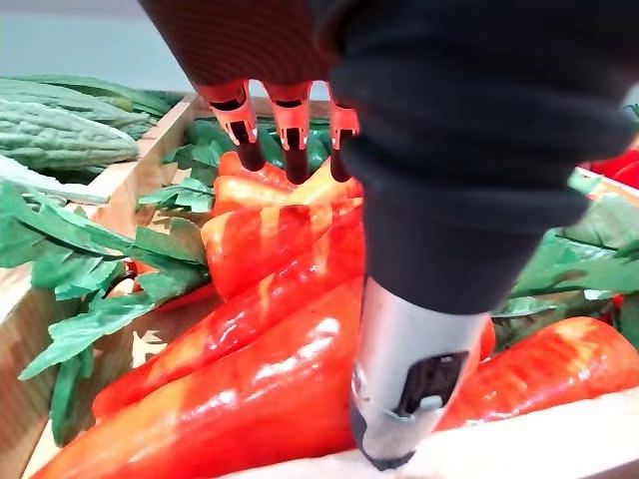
From the lens, the surface at (45, 124) is about 0.222 m away.
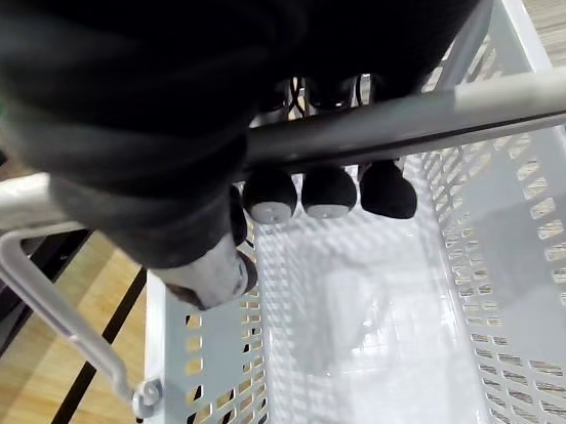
From the lens, the surface at (227, 371) is about 0.238 m away.
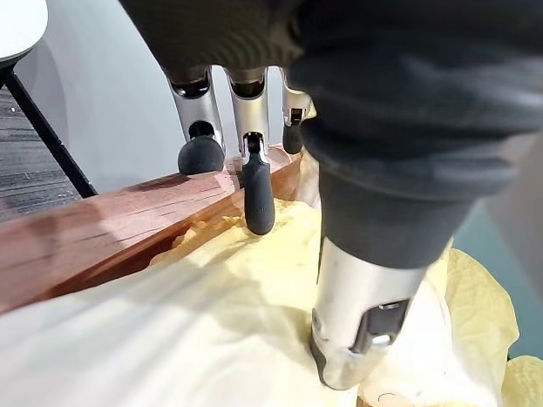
From the lens, the surface at (116, 125) is about 0.690 m away.
